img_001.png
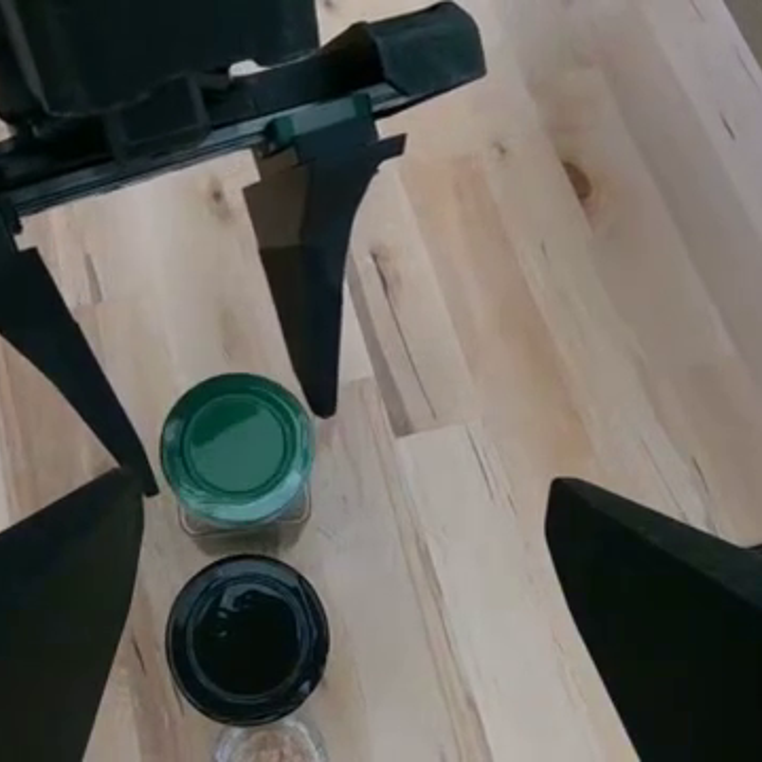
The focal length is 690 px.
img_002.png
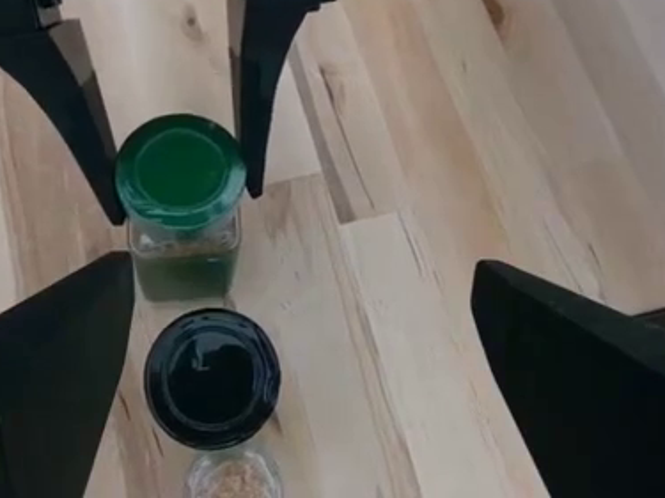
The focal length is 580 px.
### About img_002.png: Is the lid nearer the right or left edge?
Left

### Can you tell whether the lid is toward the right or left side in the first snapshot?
Left

